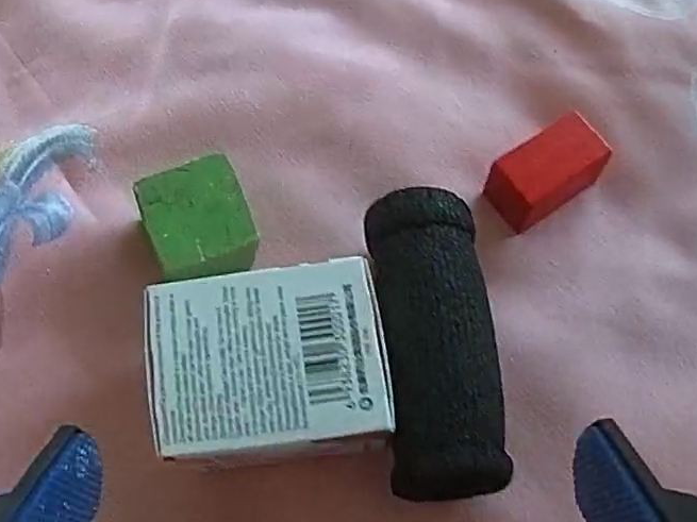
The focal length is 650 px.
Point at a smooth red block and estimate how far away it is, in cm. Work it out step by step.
Location: (548, 173)
Endpoints: (525, 141), (566, 203)
Apparent size = √((566 − 525)² + (203 − 141)²) = 74 px
Actual size ≈ 2.4 cm
Distance = focal length × actual size ÷ apparent size = 650 × 2.4 ÷ 74 = 21.1 cm
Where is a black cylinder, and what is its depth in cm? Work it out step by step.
Location: (440, 346)
Endpoints: (421, 187), (454, 500)
Apparent size = √((454 − 421)² + (500 − 187)²) = 315 px
Actual size ≈ 8.6 cm
Distance = focal length × actual size ÷ apparent size = 650 × 8.6 ÷ 315 = 17.7 cm
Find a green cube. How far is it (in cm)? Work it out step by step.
Location: (194, 215)
Endpoints: (149, 239), (248, 204)
Apparent size = √((248 − 149)² + (239 − 204)²) = 105 px
Actual size ≈ 3.0 cm
Distance = focal length × actual size ÷ apparent size = 650 × 3.0 ÷ 105 = 18.6 cm
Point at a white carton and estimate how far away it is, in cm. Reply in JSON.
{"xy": [271, 355], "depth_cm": 14.8}
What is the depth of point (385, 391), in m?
0.146
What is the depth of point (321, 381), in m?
0.146
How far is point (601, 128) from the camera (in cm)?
22.1
